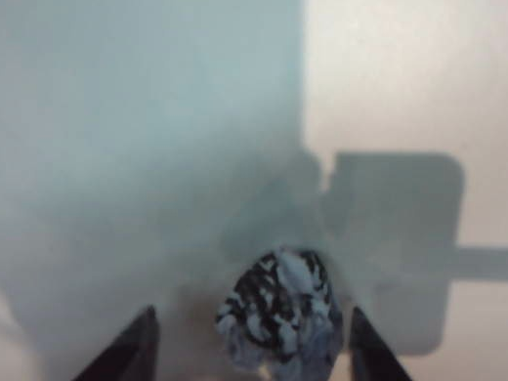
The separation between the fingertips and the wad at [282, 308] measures 1 cm.
